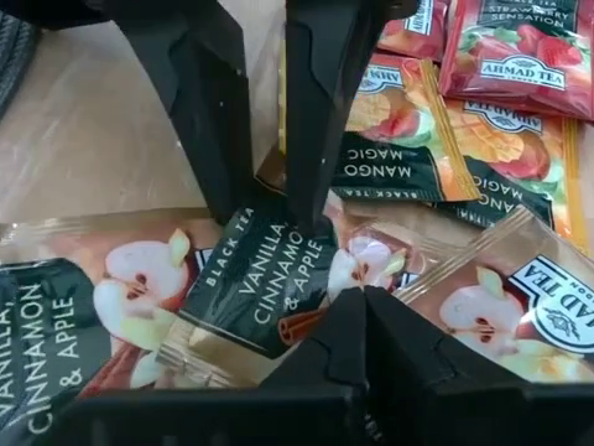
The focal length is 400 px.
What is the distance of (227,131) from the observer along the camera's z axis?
0.404 feet

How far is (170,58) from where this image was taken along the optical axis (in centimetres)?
11.4

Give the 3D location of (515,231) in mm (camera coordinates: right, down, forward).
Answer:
(75, 3, 133)

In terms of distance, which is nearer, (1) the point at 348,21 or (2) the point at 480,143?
(1) the point at 348,21

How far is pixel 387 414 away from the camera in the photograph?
0.080 m

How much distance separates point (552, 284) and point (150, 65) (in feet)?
0.457

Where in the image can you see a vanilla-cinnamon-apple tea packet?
(262, 279)

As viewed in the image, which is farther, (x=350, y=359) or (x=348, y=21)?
(x=348, y=21)

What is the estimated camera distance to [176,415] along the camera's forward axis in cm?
3.6

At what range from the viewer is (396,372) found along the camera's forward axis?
0.238 feet

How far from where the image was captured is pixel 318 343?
0.071 meters

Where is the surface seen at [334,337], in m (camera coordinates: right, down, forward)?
(0.007, 0.021, 0.074)

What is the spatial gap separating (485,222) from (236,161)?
0.091 metres

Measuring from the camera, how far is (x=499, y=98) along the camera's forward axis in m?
0.162

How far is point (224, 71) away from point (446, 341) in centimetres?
10.5

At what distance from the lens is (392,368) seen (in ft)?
0.247

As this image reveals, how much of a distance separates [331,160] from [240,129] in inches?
1.35

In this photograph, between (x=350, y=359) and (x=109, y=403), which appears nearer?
(x=109, y=403)
